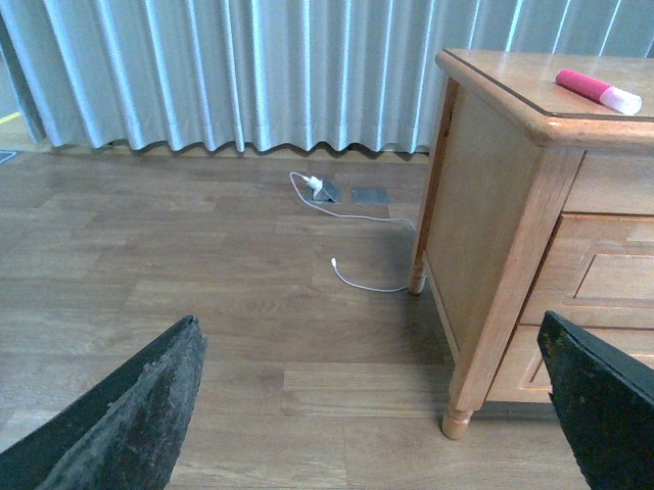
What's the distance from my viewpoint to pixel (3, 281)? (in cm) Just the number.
96.4
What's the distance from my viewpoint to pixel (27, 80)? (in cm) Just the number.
149.1
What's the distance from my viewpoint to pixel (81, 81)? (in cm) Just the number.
150.4
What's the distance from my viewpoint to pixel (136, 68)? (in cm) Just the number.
147.6
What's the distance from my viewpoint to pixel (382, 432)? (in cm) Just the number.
67.1
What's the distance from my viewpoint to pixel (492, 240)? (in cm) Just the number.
48.8
